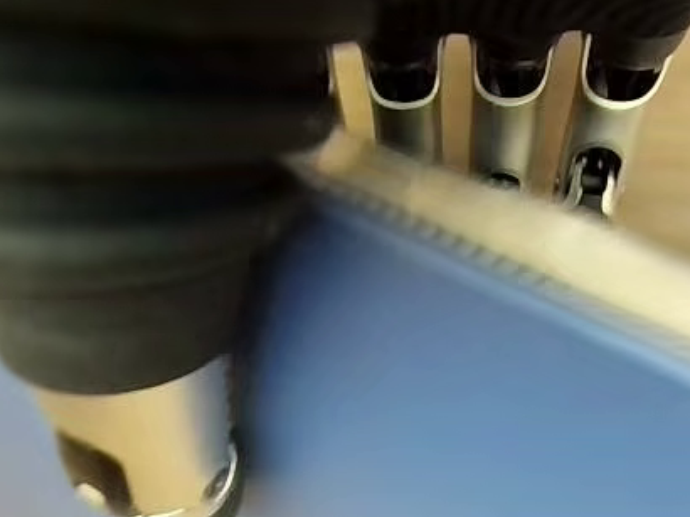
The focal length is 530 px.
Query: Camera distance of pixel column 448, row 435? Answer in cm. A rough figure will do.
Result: About 9 centimetres from the camera.
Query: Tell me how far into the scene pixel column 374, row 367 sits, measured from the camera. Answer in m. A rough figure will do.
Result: 0.09 metres or so.
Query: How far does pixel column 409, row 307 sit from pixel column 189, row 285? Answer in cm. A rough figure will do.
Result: Close to 3 centimetres.
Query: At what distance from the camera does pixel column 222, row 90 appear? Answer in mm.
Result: It's roughly 57 millimetres from the lens.
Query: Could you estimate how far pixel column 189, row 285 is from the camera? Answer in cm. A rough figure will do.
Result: It's roughly 7 centimetres from the lens.
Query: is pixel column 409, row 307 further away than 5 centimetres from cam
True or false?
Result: True
